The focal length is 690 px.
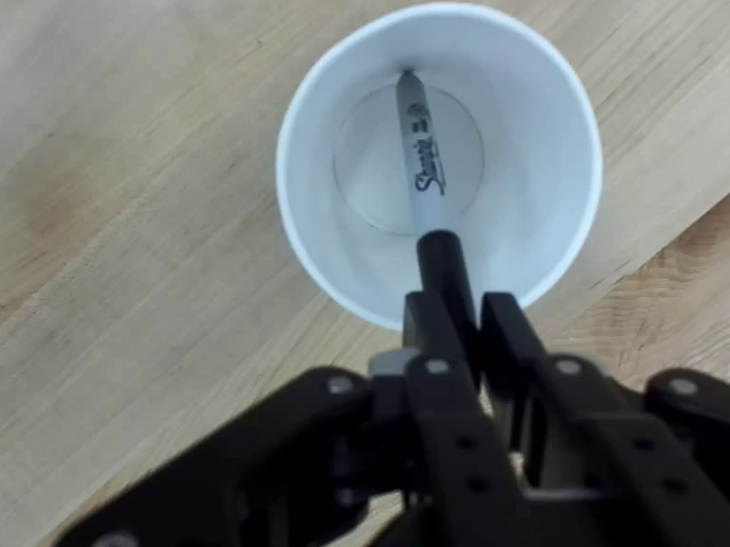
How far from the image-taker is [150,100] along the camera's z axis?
28.6 centimetres

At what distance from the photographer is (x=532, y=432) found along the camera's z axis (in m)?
0.132

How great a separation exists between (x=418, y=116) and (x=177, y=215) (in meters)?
0.133

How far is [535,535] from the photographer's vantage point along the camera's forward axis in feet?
0.259

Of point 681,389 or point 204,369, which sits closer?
point 681,389

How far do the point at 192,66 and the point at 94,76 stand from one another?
0.041m

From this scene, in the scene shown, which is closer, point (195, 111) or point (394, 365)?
point (394, 365)

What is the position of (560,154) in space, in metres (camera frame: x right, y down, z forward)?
(0.053, -0.032, 0.191)

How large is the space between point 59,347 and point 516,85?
22.6cm

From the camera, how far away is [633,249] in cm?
30.4

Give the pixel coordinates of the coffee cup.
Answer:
(536, 146)

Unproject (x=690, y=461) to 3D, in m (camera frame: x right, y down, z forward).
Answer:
(0.044, 0.026, 0.096)

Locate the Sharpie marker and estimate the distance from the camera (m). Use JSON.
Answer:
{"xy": [429, 175], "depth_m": 0.194}

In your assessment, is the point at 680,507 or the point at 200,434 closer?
the point at 680,507

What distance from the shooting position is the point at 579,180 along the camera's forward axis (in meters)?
0.182

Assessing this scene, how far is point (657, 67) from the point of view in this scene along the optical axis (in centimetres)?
28.9

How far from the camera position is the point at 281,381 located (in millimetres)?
312

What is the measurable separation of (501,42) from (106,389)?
23.0 centimetres

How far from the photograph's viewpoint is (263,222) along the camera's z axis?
0.976 ft
